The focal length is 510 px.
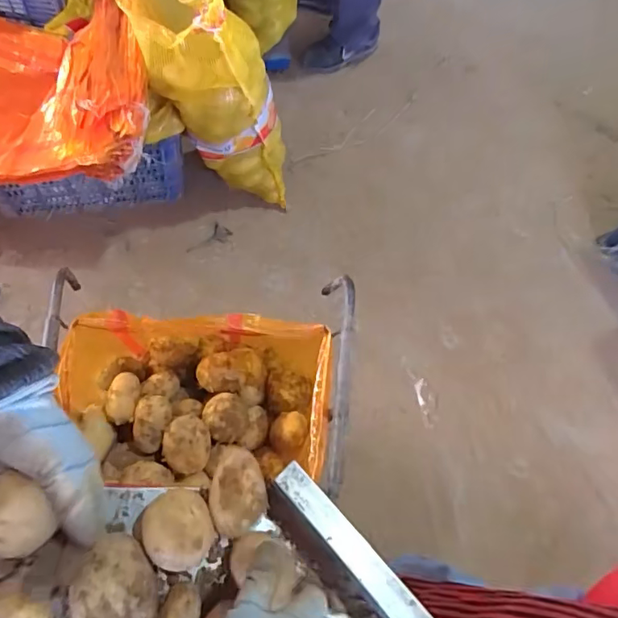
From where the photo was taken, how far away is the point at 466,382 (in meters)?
1.334

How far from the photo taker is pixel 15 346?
344 millimetres

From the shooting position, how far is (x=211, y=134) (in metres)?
1.078

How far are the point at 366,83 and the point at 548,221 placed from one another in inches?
27.25

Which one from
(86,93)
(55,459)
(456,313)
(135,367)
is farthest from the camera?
(456,313)

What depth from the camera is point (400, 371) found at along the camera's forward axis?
1.309m

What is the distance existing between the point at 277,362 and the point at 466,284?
2.515 ft

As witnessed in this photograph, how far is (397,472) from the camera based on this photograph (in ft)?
4.047

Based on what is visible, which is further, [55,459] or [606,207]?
[606,207]

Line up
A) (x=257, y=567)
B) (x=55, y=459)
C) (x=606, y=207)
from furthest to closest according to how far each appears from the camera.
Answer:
1. (x=606, y=207)
2. (x=257, y=567)
3. (x=55, y=459)

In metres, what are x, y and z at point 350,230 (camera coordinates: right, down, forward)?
(0.109, -0.224, 1.426)

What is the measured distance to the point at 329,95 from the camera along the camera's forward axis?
159.7 centimetres

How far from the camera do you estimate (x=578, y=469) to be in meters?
1.308

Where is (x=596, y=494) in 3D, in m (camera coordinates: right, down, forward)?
(0.640, 0.412, 1.289)

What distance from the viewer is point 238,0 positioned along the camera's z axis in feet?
4.575

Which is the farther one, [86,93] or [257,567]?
[86,93]

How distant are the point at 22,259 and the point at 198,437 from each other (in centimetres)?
90.8

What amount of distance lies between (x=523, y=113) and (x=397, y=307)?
96.4 cm

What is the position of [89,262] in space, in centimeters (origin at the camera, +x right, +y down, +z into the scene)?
(-58.6, -12.6, 129.1)

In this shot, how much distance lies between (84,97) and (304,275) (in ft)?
2.261

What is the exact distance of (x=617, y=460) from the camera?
51.88 inches

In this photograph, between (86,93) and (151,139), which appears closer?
(86,93)

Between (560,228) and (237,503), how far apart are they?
4.432 ft
